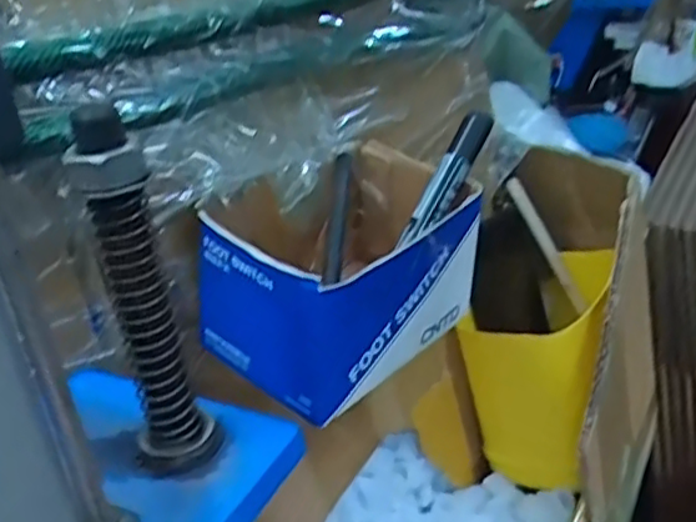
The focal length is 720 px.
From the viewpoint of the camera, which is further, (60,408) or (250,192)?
(250,192)

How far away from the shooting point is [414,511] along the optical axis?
20.20 inches

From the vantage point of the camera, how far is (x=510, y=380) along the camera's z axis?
491mm

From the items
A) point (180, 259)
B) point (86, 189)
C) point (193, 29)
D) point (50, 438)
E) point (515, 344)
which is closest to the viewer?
point (50, 438)

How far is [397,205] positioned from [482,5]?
20.7 centimetres

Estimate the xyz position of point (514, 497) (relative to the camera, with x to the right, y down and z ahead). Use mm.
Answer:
(118, 167, 513)

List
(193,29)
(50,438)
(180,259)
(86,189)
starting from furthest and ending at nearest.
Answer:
1. (180,259)
2. (193,29)
3. (86,189)
4. (50,438)

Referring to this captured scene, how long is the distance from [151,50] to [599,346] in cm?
32.1

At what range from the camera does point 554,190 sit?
60.0cm

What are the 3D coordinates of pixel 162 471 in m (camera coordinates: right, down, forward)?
(-0.069, 0.078, 0.270)

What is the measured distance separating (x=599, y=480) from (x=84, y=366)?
0.318 meters

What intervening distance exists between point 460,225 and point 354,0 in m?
0.146

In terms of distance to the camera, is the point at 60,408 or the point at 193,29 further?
the point at 193,29

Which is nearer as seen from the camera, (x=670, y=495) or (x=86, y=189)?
(x=86, y=189)

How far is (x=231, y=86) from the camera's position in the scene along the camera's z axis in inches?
12.91

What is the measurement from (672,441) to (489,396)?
0.497 metres

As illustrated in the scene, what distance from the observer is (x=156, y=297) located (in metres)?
0.252

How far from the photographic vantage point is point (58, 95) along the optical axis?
28.5 centimetres

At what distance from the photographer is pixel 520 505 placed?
50.4 cm

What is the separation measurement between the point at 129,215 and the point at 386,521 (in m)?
0.344

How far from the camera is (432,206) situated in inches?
13.18

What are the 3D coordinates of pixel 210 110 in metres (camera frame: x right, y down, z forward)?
(-0.063, -0.068, 0.329)

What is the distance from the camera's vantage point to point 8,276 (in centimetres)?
17.0
